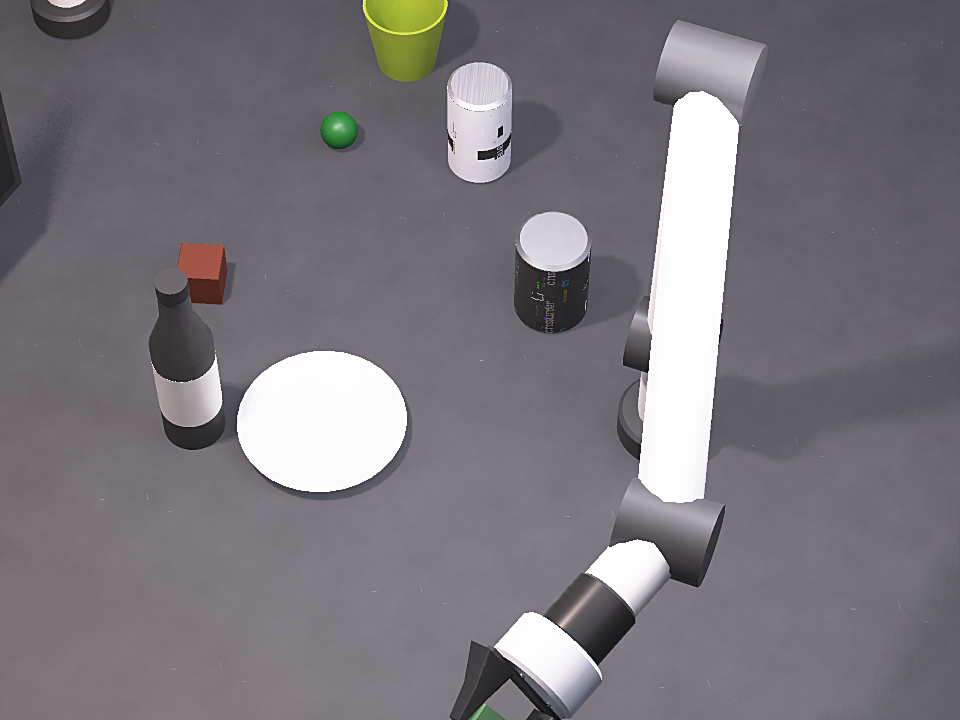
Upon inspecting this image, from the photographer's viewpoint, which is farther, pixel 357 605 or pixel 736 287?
pixel 736 287

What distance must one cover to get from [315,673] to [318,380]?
1.049 feet

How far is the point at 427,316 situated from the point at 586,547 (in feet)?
1.02

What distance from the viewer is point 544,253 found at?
2.33 meters

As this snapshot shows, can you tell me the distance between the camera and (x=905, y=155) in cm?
255.2

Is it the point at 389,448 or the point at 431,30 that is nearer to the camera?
the point at 389,448

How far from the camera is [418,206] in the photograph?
251.0 centimetres

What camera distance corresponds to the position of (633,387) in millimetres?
2336

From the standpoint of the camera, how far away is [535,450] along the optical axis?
233.5 centimetres

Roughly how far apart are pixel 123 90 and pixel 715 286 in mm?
919

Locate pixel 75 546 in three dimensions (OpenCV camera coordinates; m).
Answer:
(-0.381, 0.176, 2.271)

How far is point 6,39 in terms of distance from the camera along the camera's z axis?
264.4cm

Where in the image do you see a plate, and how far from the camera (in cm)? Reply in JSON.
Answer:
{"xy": [321, 421], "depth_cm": 234.9}

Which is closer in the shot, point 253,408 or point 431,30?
point 253,408

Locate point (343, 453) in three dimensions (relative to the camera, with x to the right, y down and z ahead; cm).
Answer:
(-13.2, 9.0, 232.7)

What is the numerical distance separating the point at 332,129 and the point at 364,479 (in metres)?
0.42

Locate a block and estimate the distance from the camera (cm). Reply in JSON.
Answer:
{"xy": [204, 271], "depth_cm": 240.5}

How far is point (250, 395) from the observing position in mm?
2352

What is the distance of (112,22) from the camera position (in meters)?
2.66
